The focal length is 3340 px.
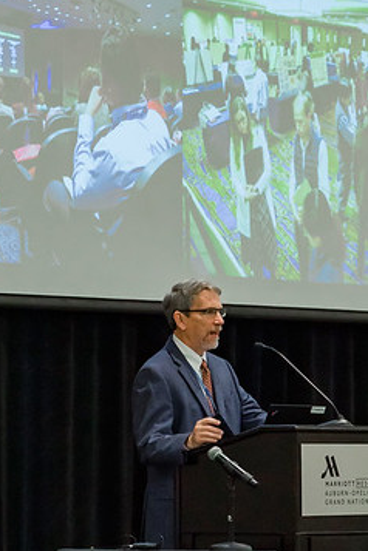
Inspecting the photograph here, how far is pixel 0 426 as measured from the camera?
512 inches

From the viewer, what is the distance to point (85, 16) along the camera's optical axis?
43.2 feet

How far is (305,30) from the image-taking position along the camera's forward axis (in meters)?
14.3

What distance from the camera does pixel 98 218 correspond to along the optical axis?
43.0ft

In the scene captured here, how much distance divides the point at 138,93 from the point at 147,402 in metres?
2.28

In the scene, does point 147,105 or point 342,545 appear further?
point 147,105

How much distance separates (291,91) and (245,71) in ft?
1.13

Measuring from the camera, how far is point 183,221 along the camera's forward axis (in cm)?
1351

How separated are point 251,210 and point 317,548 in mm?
3345

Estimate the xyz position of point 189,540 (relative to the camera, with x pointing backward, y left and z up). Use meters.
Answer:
(-11.20, -0.02, -0.89)

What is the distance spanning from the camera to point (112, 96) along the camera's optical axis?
1325 cm

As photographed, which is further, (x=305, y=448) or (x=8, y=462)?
(x=8, y=462)

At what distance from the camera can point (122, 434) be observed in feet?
44.9

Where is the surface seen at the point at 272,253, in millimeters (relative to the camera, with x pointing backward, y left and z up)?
(-13977, -372, 91)

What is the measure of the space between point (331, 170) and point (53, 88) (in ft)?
6.10

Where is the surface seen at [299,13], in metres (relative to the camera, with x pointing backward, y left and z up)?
(-14.28, -0.49, 1.13)

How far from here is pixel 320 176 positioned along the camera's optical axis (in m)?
14.3

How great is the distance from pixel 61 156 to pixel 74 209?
0.22 metres

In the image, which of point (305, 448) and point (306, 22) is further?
point (306, 22)

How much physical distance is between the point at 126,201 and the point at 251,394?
1.59 meters

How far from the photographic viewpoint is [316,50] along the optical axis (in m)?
14.4
